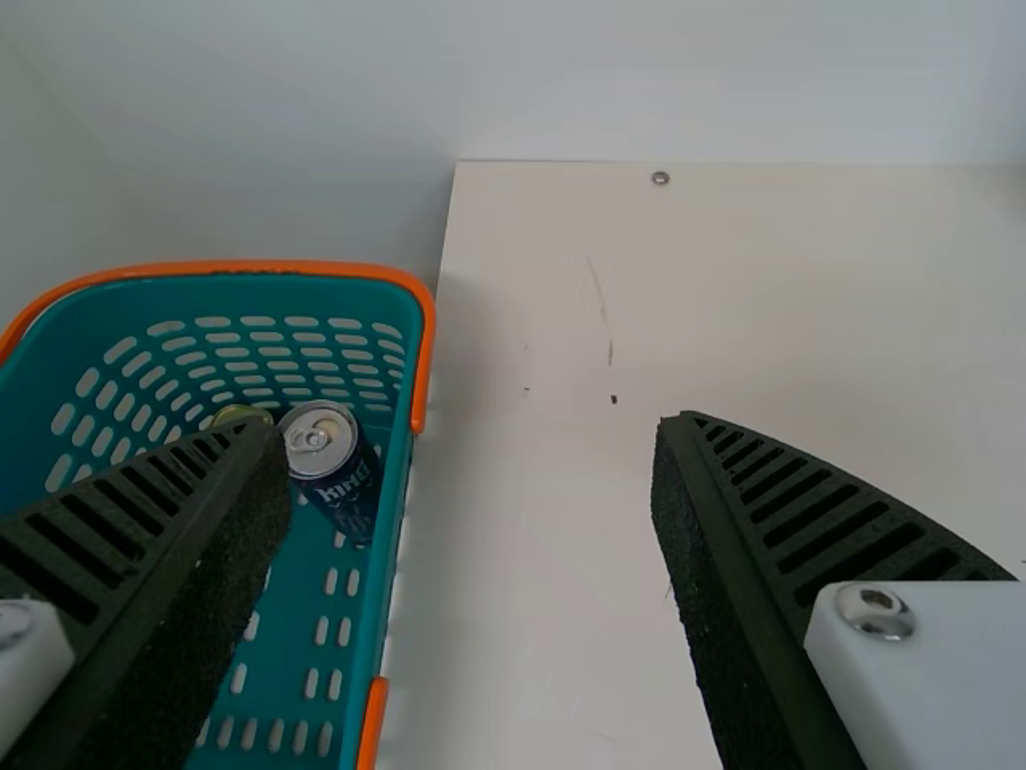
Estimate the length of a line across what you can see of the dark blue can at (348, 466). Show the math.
True size ~ 5.1 cm
Endpoints: (304, 492), (375, 452)
Apparent size = sqrt((375 - 304)**2 + (492 - 452)**2) = 81 px
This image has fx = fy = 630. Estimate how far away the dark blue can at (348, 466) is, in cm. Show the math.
Depth = focal length * true size / apparent size = 630 * 5.1 / 81 = 39.7 cm
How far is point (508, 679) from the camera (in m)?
0.33
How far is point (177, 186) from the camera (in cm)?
56.5
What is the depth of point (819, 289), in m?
0.45
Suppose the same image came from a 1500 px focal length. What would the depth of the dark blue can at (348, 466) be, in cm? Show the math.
Depth = focal length * true size / apparent size = 1500 * 5.1 / 81 = 94.4 cm
